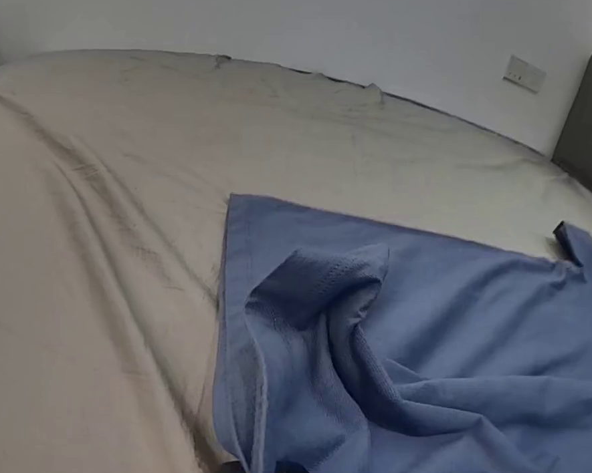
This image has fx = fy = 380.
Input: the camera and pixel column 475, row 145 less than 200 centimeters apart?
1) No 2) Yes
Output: 2) Yes
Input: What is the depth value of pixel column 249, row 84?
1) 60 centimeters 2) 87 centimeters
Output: 2) 87 centimeters
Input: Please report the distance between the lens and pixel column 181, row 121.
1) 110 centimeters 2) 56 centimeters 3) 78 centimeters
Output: 2) 56 centimeters
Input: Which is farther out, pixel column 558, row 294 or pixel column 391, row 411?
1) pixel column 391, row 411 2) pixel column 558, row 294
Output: 2) pixel column 558, row 294
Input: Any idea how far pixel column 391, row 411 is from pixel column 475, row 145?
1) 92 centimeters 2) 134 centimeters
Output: 1) 92 centimeters
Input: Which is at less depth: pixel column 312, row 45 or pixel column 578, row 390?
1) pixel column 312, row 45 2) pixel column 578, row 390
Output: 2) pixel column 578, row 390
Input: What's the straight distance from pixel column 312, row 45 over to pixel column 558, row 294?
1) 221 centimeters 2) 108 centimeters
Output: 2) 108 centimeters
